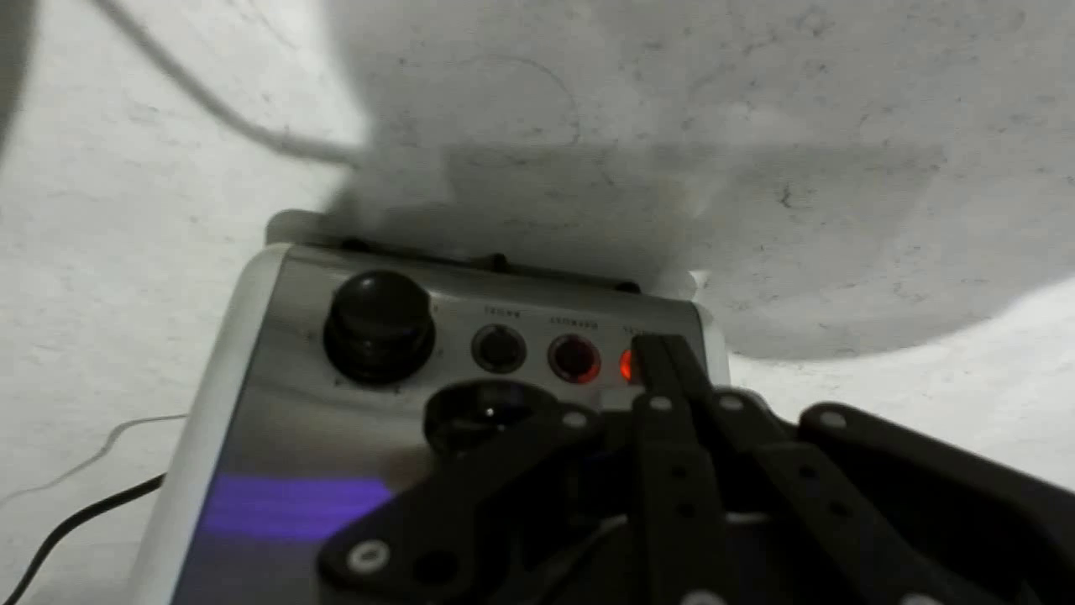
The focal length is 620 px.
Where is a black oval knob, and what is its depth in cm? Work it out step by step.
Position in the image: (379, 326)
Edge pixels: (379, 270), (379, 383)
Size in pixels = 383 - 270 = 113 px
Physical size ≈ 3.0 cm
Distance from the camera = focal length · physical size / size in pixels = 620 · 3.0 / 113 = 16.5 cm
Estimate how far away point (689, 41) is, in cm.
15.2
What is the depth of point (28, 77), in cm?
16.6
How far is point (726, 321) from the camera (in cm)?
25.9
